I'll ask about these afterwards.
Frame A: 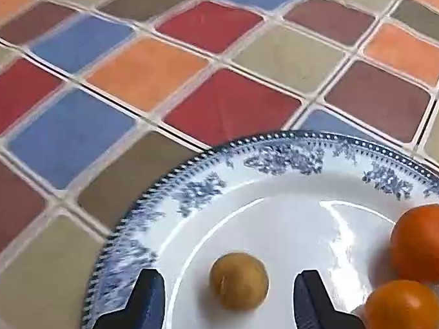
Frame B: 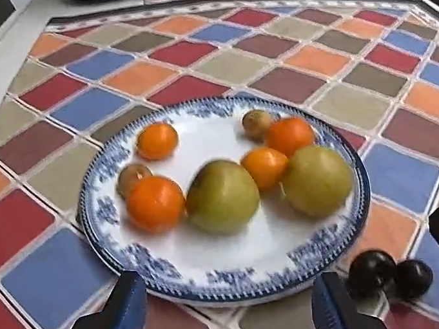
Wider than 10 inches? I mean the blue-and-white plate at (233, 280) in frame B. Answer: No
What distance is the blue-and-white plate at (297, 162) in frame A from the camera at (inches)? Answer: It's 9 inches away.
